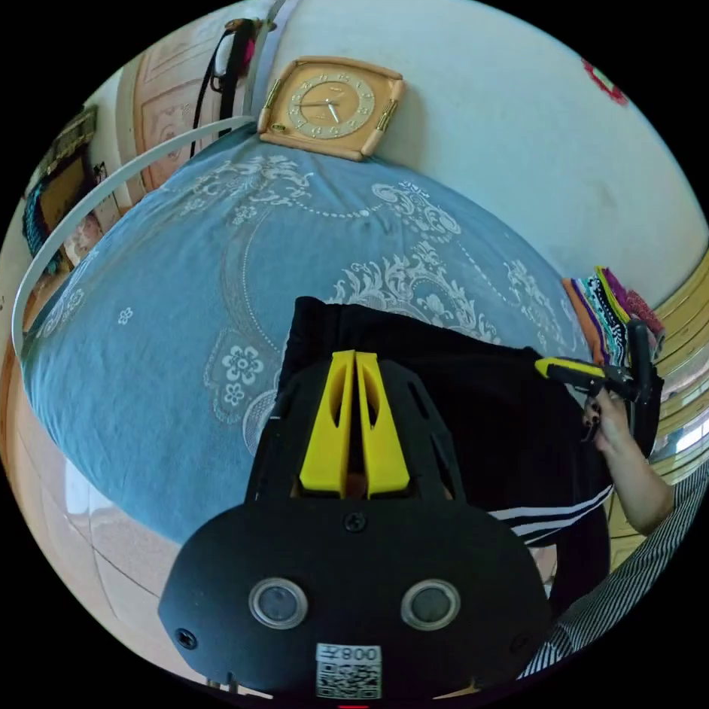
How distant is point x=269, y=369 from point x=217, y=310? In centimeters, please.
16
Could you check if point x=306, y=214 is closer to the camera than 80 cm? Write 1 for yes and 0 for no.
1
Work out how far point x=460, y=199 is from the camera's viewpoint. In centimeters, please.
93
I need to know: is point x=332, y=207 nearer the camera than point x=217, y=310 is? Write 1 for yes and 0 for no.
0
